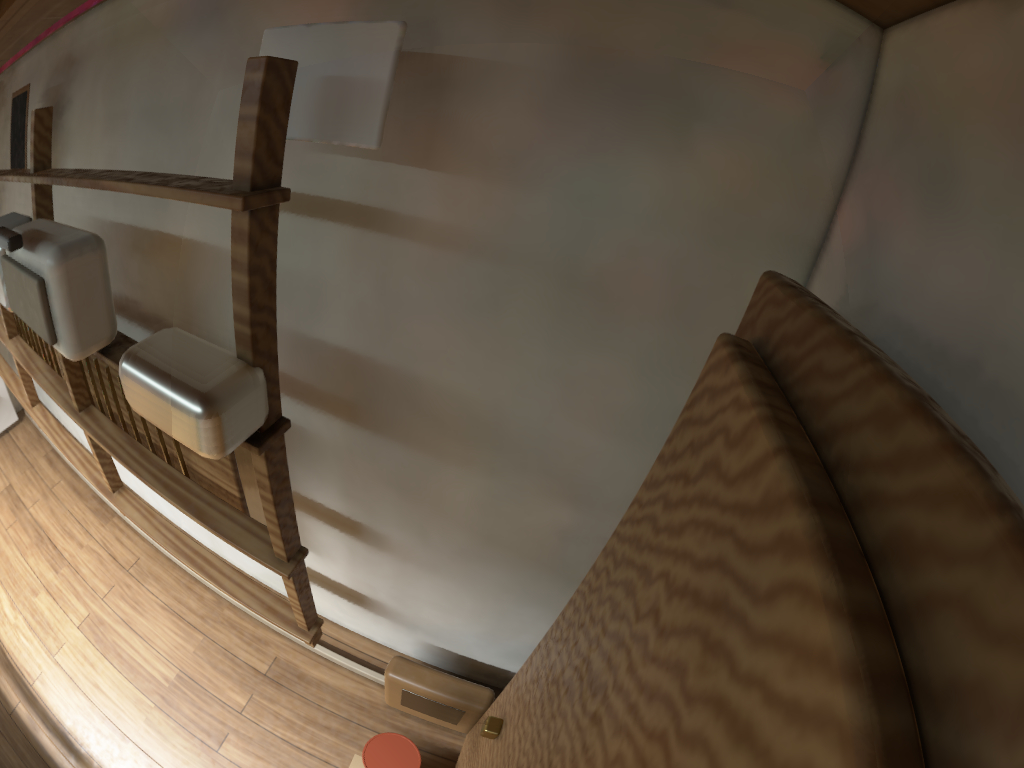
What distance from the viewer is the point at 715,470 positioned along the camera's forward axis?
1.425 feet

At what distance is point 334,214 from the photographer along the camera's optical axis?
0.992 metres

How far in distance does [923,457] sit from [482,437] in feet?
3.528

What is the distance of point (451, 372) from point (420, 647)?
1.720m

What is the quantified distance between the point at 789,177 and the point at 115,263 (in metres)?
2.408

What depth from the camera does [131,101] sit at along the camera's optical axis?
0.922 m

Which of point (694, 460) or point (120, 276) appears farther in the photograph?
point (120, 276)

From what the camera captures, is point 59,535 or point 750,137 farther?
point 59,535

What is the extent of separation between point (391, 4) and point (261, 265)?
0.690m

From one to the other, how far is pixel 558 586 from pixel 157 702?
2.275 m

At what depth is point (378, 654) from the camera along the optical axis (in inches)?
81.11

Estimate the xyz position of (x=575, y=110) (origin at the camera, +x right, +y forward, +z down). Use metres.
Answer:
(0.130, 0.763, -0.562)

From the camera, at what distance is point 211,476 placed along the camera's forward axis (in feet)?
4.113

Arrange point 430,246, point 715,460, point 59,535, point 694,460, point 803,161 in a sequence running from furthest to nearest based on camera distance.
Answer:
point 59,535 > point 430,246 > point 803,161 > point 694,460 > point 715,460

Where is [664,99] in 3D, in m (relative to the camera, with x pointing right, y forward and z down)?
(0.308, 0.708, -0.574)

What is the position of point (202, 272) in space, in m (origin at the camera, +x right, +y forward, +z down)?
(-1.057, 1.187, -0.381)

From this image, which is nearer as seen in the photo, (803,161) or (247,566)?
(803,161)

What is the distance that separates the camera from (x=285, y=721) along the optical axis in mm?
1545

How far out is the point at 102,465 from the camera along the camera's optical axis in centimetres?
135.0

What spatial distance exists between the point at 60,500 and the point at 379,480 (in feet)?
10.079

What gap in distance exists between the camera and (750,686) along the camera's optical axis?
0.217 meters

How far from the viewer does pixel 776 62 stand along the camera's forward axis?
1.962 ft

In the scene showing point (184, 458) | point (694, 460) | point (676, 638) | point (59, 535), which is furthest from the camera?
point (59, 535)
